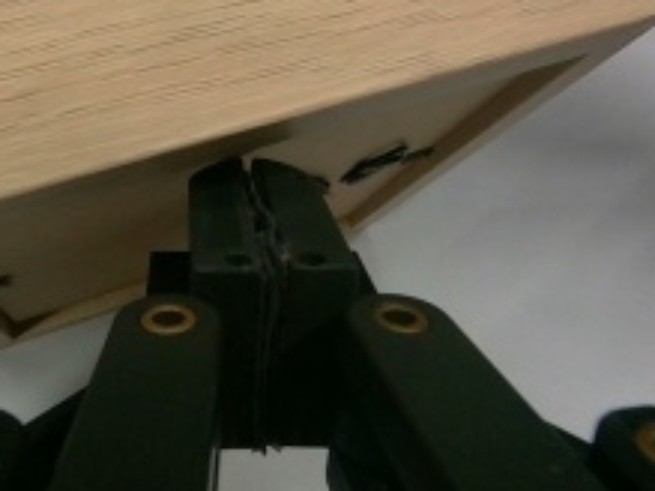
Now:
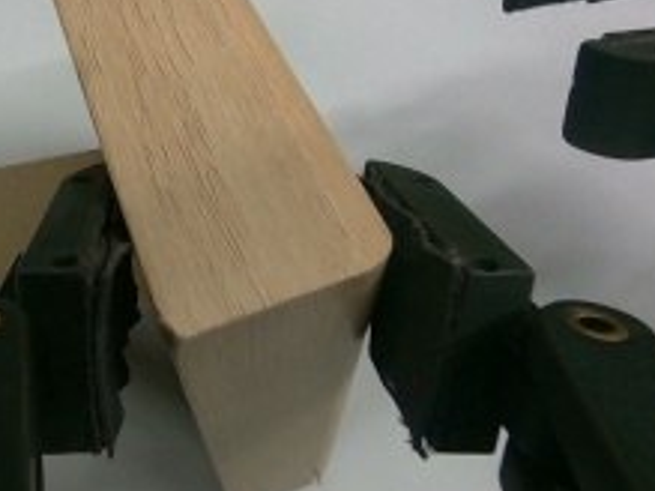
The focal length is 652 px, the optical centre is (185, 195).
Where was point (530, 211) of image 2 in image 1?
[610, 93]
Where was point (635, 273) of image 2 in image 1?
out of view
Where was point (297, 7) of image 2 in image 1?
out of view
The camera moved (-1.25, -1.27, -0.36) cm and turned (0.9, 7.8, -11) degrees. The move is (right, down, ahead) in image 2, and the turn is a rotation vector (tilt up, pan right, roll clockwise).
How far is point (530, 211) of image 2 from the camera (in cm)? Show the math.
Same point in image 1: (610, 93)
Lens distortion: small
Without the rotation = (610, 93) rotated by (-0.9, -7.8, 11) degrees = (503, 179)
Parallax in y = 179 - 211 = -32 px
Pixels from centre = 179 - 195 = -16 px
Depth = (focal length * move down - pixels from centre * move ahead) / parallax = (652 * (-1.27) - (-16) * (-0.36)) / (-32) = (-828.04 - 5.76) / (-32) = -833.8 / (-32) = 26.1 cm
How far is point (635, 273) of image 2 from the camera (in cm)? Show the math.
Same point in image 1: out of view, so can't triangulate
Estimated depth: about 25.3 cm
